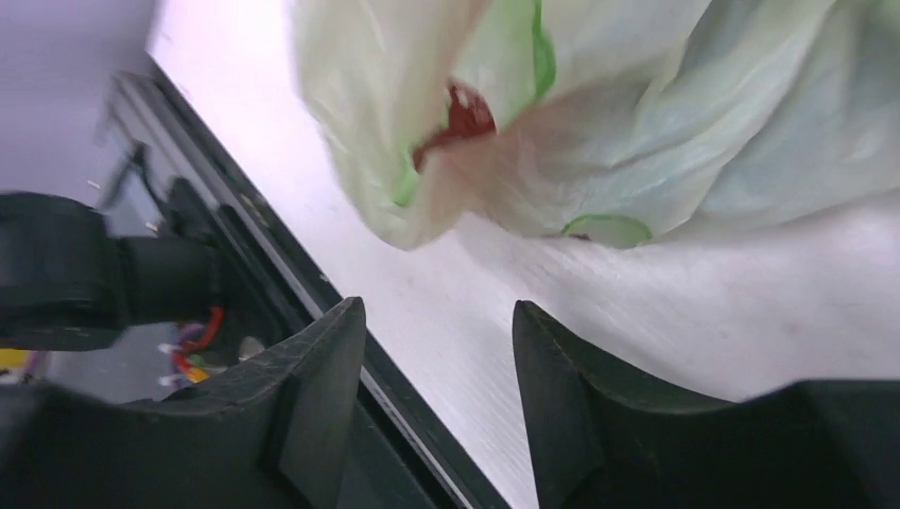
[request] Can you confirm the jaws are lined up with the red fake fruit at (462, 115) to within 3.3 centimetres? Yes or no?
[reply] no
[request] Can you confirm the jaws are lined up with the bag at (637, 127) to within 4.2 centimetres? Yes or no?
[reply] no
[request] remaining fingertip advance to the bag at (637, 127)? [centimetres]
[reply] Looks like 1.7 centimetres.
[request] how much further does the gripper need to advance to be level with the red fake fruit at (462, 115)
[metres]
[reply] Roughly 0.016 metres.
